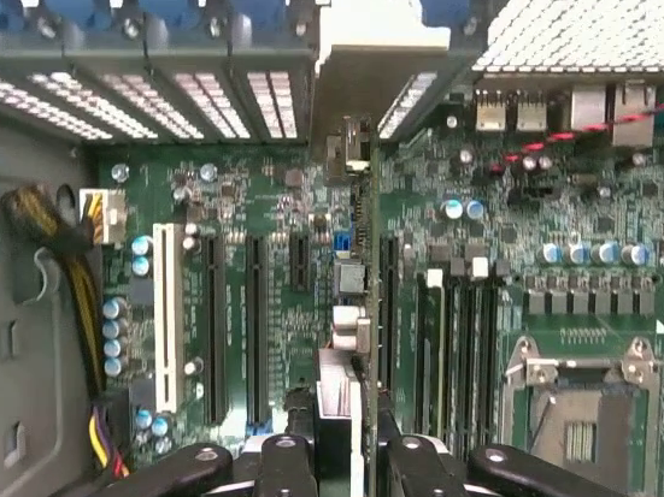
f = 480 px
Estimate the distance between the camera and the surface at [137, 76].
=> The range from the camera to the surface at [137, 76] is 13.1 centimetres.
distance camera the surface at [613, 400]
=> From the lens, the surface at [613, 400] is about 23.1 centimetres away.
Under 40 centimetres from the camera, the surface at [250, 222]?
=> Yes.
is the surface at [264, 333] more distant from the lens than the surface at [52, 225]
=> Yes.
